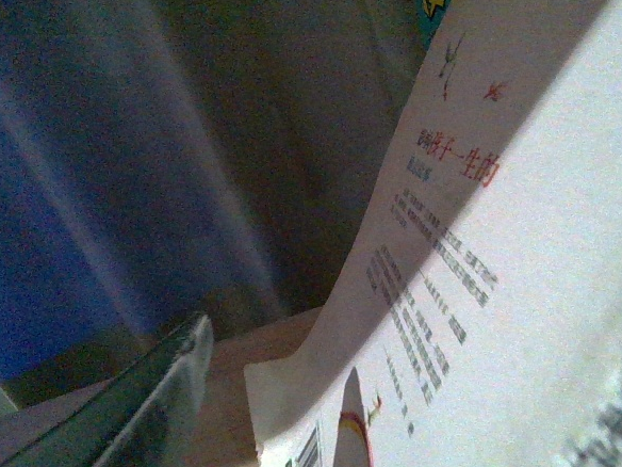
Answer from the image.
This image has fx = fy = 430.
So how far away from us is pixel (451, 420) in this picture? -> about 81 millimeters
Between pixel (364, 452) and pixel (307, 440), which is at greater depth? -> pixel (307, 440)
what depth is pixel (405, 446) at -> about 94 millimeters
